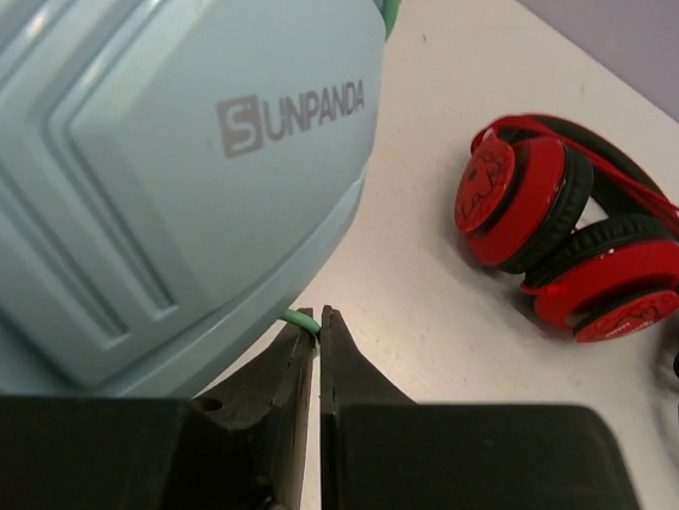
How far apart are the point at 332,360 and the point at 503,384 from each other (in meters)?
0.214

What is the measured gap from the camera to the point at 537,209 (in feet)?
0.842

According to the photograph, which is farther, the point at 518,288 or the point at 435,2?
the point at 435,2

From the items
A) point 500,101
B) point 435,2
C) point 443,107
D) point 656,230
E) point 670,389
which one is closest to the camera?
point 656,230

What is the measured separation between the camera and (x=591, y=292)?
256 mm

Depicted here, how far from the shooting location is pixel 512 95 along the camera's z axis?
0.434 meters

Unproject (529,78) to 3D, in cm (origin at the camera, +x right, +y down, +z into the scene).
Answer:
(18.5, -17.2, 45.7)

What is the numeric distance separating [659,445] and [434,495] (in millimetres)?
341

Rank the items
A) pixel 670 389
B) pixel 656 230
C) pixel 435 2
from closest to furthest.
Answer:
pixel 656 230 → pixel 670 389 → pixel 435 2

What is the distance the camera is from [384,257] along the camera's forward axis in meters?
0.302

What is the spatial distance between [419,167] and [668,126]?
323 mm

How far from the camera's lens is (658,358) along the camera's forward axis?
0.324 metres

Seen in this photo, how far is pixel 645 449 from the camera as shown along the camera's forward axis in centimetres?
28.4

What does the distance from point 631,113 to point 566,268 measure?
31.9 centimetres

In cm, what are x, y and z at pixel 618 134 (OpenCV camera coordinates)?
(27.2, -11.8, 45.5)

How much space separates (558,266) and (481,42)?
0.965ft

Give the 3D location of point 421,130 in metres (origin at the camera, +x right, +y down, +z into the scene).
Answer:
(0.065, -0.099, 0.373)

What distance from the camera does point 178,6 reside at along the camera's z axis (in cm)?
6.4

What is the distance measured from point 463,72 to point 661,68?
0.226 m

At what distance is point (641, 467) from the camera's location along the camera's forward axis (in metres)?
0.277

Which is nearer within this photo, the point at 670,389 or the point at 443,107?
the point at 670,389

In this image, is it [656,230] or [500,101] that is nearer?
[656,230]

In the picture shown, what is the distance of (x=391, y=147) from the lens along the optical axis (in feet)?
1.162
